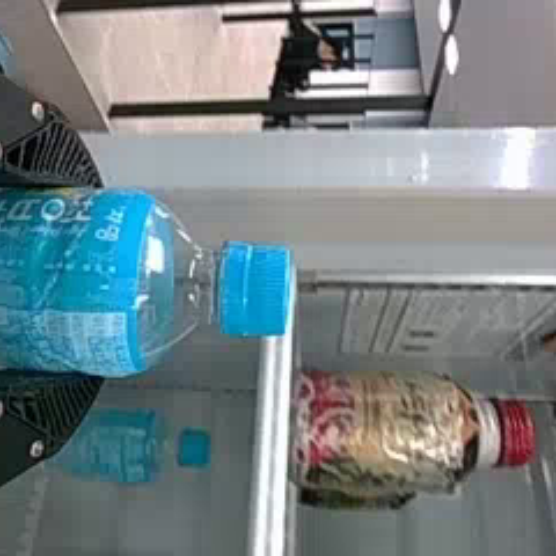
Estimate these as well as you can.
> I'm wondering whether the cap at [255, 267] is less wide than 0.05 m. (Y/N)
Y
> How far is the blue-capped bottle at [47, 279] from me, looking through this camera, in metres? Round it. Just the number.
0.14
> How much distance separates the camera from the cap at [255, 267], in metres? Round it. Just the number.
0.17
